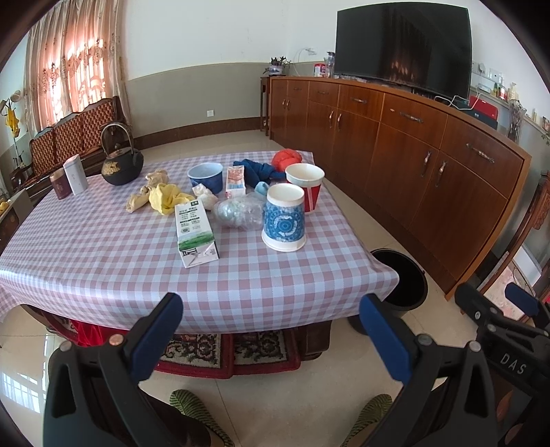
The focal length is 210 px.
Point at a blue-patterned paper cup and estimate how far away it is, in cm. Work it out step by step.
Position in the image: (283, 233)
Opposite edges: (283, 183), (283, 251)
Size in the image = 251 - 183 = 68 px
Actual size ≈ 10.1 cm
Depth = focal length · actual size / size in the image = 210 · 10.1 / 68 = 31.2 cm
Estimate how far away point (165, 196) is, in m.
0.38
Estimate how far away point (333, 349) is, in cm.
59.8
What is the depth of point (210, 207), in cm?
39.2
